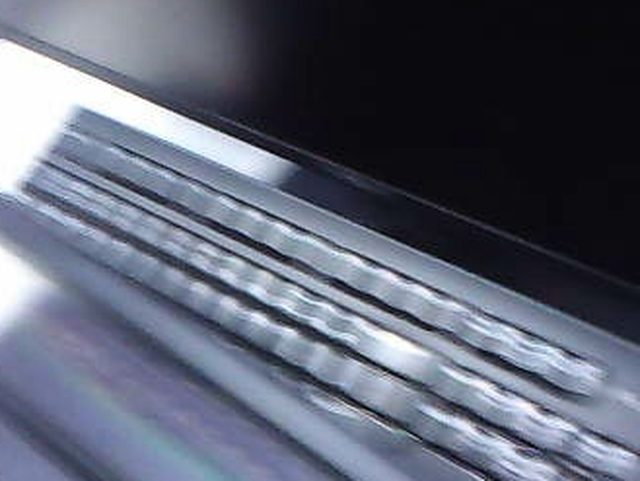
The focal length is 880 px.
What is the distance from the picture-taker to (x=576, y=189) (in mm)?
278

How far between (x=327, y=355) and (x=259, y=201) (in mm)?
97

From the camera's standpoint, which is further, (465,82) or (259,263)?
(259,263)

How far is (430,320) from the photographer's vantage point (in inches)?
16.17

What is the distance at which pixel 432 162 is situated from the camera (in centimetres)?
31.7

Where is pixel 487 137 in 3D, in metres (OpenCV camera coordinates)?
(0.055, -0.034, 0.287)

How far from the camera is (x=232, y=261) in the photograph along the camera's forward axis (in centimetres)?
46.4

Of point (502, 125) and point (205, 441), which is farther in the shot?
point (205, 441)

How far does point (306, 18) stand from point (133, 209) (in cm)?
23.3

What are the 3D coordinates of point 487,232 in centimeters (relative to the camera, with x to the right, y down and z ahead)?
(6.3, -0.3, 33.1)

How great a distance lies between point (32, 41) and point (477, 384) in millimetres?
279

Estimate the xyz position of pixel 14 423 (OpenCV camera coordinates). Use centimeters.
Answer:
(-14.6, 8.7, 44.4)

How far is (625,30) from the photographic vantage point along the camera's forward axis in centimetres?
21.9

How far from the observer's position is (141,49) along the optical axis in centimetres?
39.1

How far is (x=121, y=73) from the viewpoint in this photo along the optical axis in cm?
42.2

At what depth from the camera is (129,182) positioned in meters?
0.513

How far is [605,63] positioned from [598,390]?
0.184m

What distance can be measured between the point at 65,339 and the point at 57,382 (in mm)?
27

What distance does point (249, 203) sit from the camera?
0.474 metres

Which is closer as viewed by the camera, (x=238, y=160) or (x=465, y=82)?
(x=465, y=82)

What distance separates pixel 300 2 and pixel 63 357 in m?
0.254
